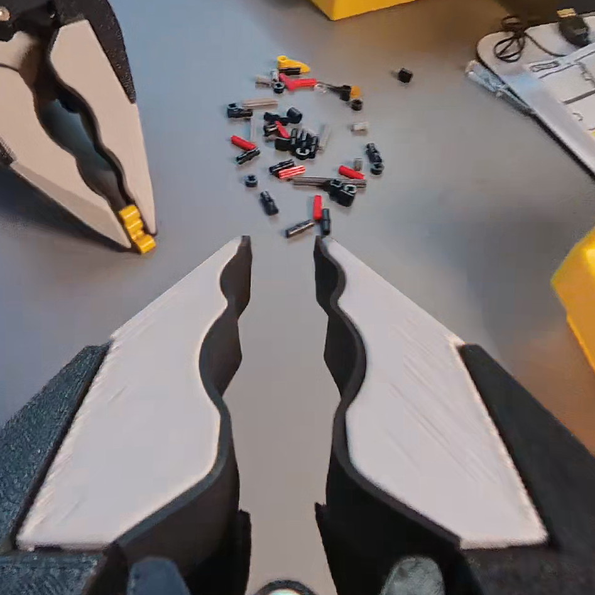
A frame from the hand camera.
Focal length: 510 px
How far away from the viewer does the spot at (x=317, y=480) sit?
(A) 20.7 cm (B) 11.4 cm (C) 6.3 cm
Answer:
(A)
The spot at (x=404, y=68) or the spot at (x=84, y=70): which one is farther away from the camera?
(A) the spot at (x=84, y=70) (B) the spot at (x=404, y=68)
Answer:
(B)
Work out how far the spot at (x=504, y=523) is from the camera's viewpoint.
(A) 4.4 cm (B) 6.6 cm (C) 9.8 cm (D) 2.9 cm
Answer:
(B)
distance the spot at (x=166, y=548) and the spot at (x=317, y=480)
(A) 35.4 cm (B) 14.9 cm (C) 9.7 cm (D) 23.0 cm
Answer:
(B)
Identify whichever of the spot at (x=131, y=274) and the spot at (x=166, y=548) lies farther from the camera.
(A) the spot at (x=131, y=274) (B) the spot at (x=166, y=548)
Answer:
(A)
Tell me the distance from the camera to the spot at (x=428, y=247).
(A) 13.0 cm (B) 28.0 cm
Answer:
(B)
